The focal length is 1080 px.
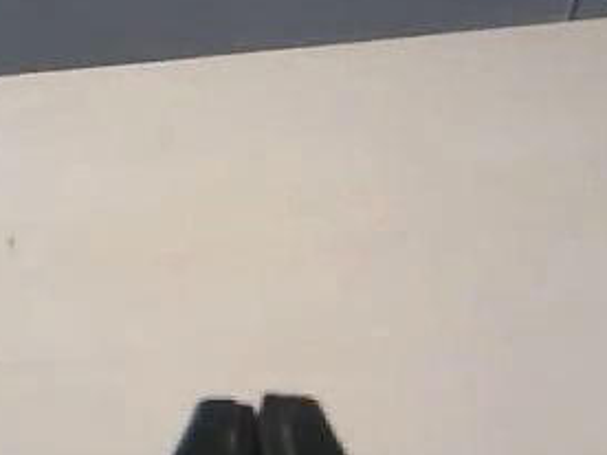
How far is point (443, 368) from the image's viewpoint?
472mm

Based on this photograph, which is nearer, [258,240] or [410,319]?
[410,319]

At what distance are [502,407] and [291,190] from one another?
0.177 metres

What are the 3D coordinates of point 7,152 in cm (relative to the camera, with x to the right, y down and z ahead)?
(-16.8, -4.3, 61.0)

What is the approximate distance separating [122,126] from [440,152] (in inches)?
7.30

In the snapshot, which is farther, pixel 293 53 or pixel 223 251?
pixel 293 53

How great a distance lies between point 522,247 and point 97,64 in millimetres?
566

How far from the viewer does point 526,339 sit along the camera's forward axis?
1.589 ft

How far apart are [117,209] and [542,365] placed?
0.231m

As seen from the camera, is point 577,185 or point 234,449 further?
point 577,185

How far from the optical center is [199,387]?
1.529ft

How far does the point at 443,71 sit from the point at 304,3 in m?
0.332

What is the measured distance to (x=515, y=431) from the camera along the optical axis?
0.445 meters

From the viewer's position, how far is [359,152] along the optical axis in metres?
0.601

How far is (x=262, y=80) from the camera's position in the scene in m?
0.667

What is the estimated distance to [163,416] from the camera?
0.453 meters

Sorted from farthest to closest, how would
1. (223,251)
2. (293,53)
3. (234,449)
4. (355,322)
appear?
1. (293,53)
2. (223,251)
3. (355,322)
4. (234,449)

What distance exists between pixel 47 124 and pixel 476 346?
0.295 meters

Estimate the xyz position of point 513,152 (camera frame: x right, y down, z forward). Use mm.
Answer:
(115, -41, 597)

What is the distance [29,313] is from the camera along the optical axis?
0.505 metres

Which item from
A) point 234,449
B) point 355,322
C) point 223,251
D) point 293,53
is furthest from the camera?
point 293,53

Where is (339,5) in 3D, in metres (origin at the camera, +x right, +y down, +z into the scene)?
(0.033, -0.201, 0.974)

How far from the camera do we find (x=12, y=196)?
57.8 centimetres
